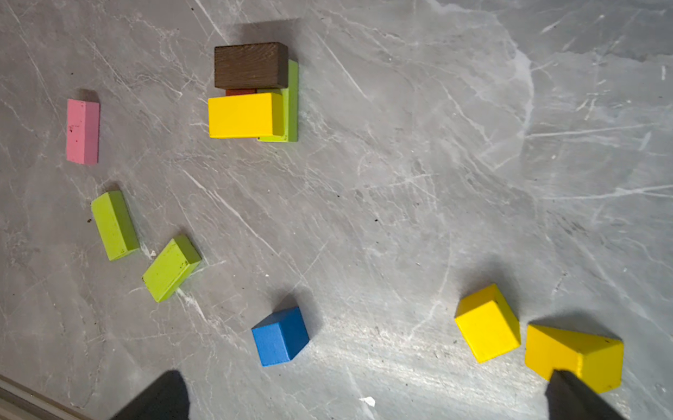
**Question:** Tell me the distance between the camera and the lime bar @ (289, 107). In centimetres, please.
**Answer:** 28.6

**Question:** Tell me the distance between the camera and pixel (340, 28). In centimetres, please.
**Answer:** 27.2

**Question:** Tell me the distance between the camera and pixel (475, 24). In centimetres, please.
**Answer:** 23.0

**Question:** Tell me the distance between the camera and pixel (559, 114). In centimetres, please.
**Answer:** 21.7

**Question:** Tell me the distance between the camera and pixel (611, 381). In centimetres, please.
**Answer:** 22.0

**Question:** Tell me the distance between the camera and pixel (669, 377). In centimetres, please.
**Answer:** 21.2

